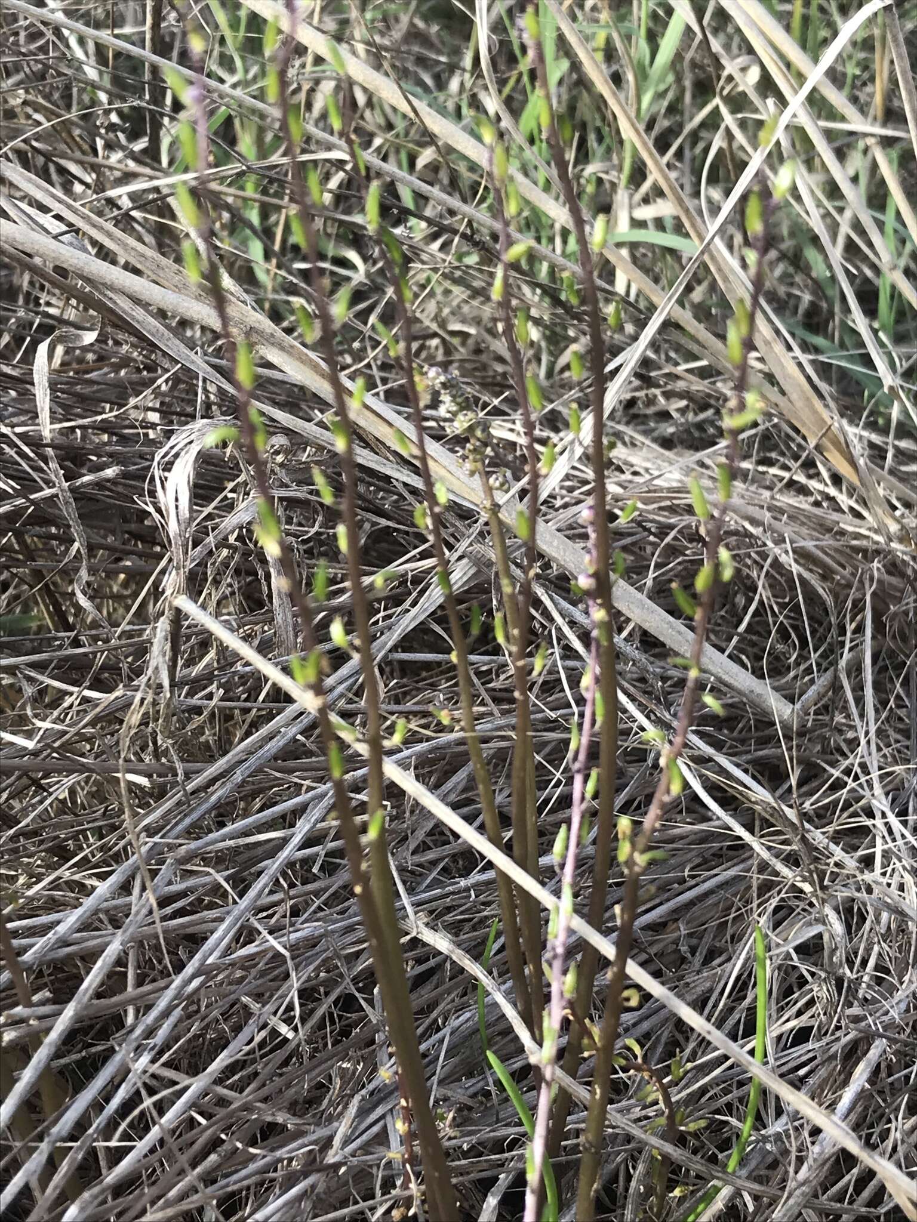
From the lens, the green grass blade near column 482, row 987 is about 66.3 centimeters away.
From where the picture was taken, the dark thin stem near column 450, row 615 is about 56.8 centimeters away.
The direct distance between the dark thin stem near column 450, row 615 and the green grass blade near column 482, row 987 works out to 18.1 centimeters.
